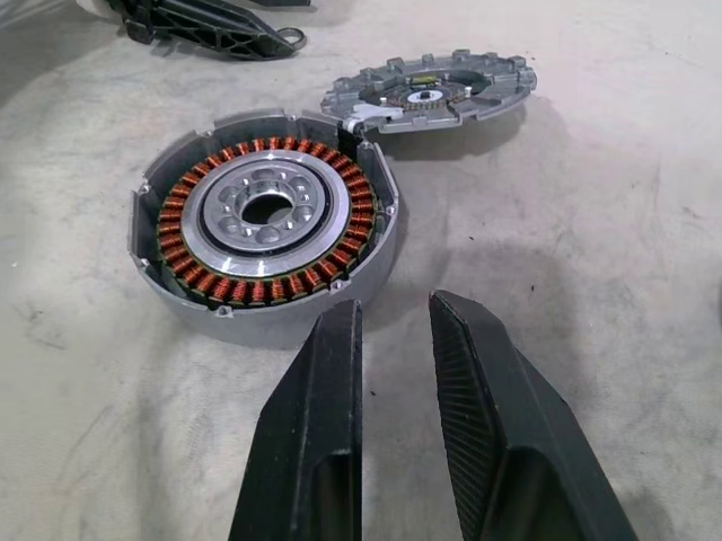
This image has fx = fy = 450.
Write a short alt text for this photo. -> A gripper's two dark jaws point toward an opened round grey housing with a ring of copper coils inside.
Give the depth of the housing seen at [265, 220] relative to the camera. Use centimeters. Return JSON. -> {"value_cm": 16.1}
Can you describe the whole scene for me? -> A round grey housing sits open on a pale, scuffed surface, showing a ring of copper-coloured coils around a shiny metal centre. A grey disc-shaped part with a notched edge lies behind it to the right, and part of a black object shows at the top left. Two dark gripper jaws reach in from the bottom, with nothing between them.
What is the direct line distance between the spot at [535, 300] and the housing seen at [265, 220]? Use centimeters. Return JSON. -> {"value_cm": 10.1}
